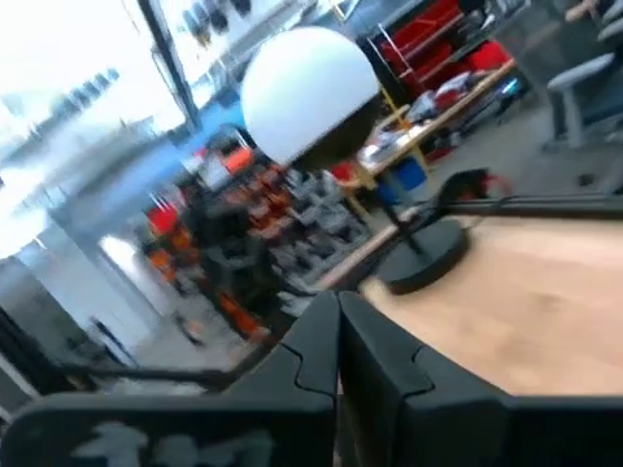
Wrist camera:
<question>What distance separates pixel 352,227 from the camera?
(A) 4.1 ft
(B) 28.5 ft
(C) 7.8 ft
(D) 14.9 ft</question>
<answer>(C) 7.8 ft</answer>
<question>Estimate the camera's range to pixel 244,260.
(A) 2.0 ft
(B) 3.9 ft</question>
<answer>(A) 2.0 ft</answer>
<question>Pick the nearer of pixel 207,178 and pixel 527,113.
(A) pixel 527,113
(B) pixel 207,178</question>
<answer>(B) pixel 207,178</answer>
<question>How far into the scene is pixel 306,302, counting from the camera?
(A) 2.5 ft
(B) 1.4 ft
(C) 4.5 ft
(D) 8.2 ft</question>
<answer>(A) 2.5 ft</answer>
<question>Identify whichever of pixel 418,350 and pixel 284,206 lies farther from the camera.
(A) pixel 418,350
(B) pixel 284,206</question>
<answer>(B) pixel 284,206</answer>
